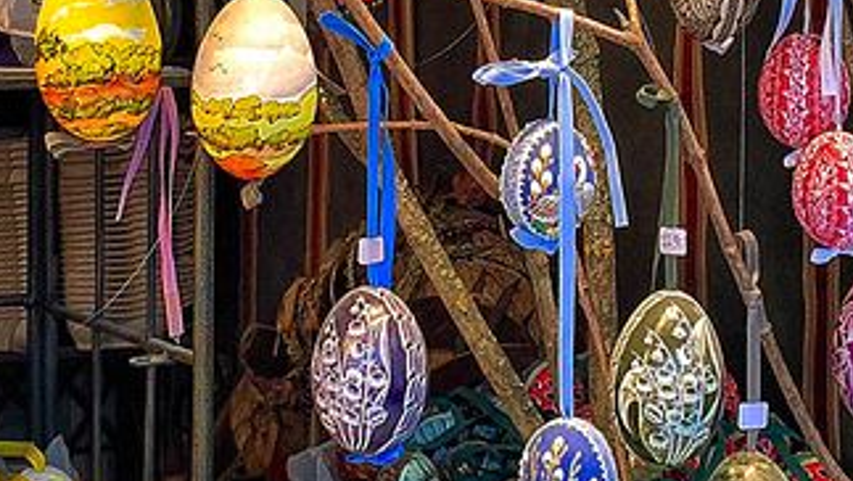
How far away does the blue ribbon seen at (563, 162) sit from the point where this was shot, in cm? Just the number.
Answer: 119.9
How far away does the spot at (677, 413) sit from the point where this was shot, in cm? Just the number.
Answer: 122.9
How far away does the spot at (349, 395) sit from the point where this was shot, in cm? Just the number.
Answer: 126.9
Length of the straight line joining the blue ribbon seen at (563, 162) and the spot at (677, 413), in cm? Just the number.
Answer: 11.2
